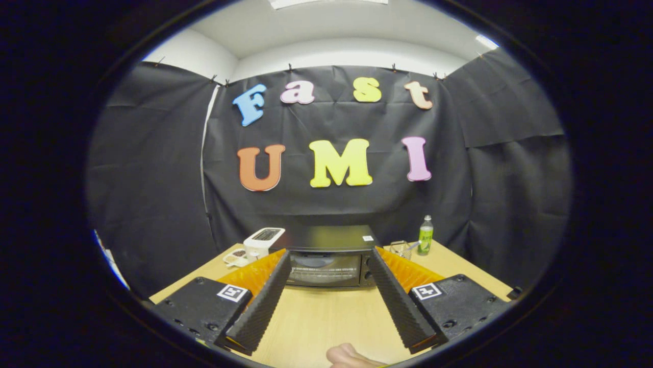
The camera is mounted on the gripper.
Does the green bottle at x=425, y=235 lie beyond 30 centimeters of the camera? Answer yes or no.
Yes

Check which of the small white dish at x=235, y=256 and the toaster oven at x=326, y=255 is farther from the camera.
small white dish

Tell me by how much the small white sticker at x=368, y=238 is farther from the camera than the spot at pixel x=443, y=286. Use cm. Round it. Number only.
46

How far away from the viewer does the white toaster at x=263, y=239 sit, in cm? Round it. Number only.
55

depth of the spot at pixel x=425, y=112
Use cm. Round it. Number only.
88

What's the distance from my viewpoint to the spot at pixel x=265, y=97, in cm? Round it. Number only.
92

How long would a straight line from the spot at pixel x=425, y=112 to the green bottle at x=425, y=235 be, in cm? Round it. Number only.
91

